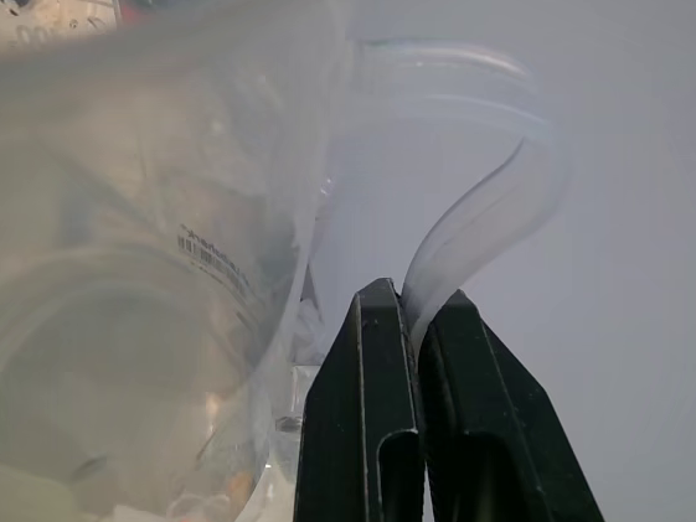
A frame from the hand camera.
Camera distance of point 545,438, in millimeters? That's 61 mm.
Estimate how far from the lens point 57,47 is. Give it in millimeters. I'd say 212 mm.
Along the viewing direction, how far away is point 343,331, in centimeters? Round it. I'd say 8 cm.
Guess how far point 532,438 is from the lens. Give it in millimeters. 60 mm from the camera.
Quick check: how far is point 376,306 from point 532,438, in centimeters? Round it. About 3 cm.
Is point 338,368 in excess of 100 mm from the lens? nope
